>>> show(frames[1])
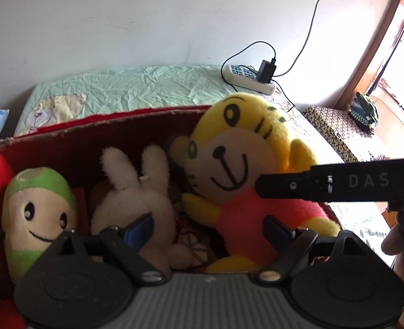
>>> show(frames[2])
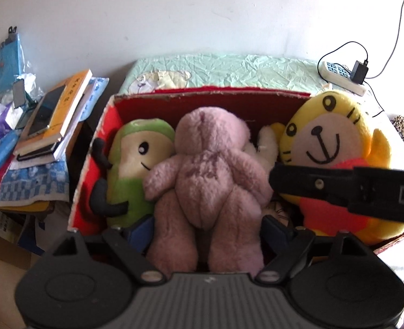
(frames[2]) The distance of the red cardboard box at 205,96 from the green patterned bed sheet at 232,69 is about 33.6cm.
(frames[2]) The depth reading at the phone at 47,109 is 35.3cm.
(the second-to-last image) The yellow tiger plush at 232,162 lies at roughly 16.0cm from the camera.
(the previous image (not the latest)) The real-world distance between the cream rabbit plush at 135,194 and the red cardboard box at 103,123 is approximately 7.0cm.
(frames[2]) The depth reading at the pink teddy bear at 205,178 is 14.3cm.
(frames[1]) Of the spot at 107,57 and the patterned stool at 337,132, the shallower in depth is the spot at 107,57.
